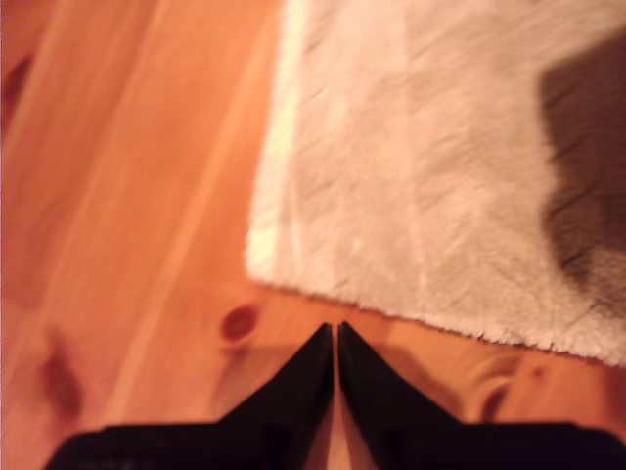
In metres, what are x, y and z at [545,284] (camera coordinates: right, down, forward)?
(0.076, 0.014, 0.153)

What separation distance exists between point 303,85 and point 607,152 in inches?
4.28

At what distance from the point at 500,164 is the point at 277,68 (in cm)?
9.1

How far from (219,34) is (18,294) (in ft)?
0.478

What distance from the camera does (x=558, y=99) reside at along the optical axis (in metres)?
0.151

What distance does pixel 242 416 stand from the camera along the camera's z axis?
0.081 meters

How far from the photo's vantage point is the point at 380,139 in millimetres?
163

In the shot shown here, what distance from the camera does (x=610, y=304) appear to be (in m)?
0.148

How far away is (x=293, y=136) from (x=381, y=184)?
1.53 inches

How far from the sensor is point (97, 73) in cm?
19.3

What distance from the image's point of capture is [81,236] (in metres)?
0.194

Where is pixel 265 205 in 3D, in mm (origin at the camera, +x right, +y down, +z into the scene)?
(-23, -15, 174)

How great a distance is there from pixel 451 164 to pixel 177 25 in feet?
0.415

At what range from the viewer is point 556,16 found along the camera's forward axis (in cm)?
15.0

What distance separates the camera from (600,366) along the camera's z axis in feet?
0.496

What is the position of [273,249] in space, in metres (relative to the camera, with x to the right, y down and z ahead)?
(-0.020, 0.002, 0.172)

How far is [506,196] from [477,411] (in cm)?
7.8

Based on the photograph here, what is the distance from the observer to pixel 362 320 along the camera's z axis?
167mm
